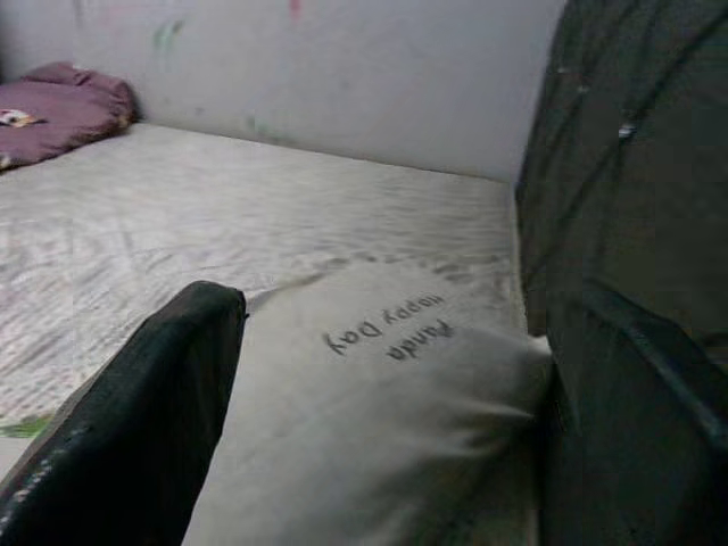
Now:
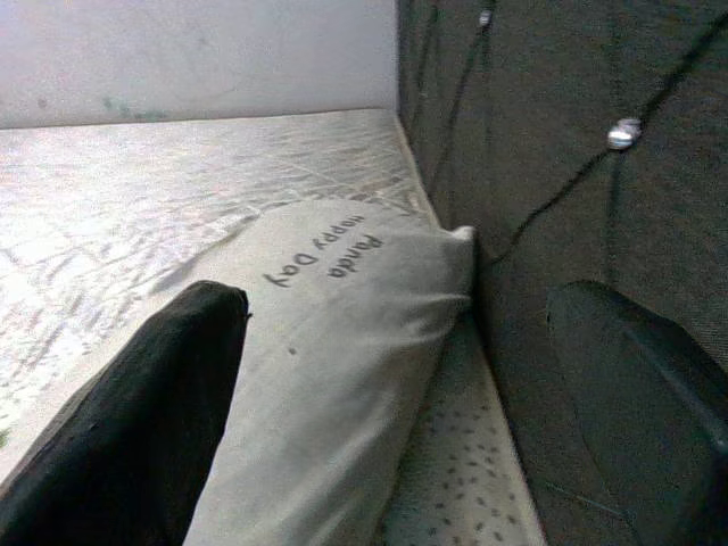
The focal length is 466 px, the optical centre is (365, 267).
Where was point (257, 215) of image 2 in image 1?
[347, 259]
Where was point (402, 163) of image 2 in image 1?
[505, 243]
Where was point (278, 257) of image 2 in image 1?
[343, 319]
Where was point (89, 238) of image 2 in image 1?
[194, 240]
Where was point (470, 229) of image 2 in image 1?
[553, 341]
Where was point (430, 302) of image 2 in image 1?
[487, 412]
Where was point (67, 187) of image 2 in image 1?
[193, 188]
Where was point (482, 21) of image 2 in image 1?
[622, 136]
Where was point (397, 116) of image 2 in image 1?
[514, 193]
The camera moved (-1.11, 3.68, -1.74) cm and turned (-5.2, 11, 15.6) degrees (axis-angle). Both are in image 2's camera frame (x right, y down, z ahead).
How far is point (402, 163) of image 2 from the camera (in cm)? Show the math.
In image 1: (505, 243)
Lens distortion: small
Without the rotation = (505, 243) rotated by (5.2, -11, -15.6) degrees = (397, 178)
Shift in y = 178 - 163 = 15 px
Pixels from centre = 178 - 267 = -89 px
Depth = (focal length × move down - pixels from centre × move ahead) / shift = (466 × 3.68 - (-89) × (-1.74)) / 15 = (1714.88 - 154.86) / 15 = 1560.02 / 15 = 104.0 cm
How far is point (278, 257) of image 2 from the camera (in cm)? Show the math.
In image 1: (343, 319)
Lens distortion: small
Without the rotation = (343, 319) rotated by (5.2, -11, -15.6) degrees = (262, 294)
Shift in y = 294 - 257 = 37 px
Pixels from centre = 294 - 267 = 27 px
Depth = (focal length × move down - pixels from centre × move ahead) / shift = (466 × 3.68 - 27 × (-1.74)) / 37 = (1714.88 - (-46.98)) / 37 = 1761.86 / 37 = 47.6 cm
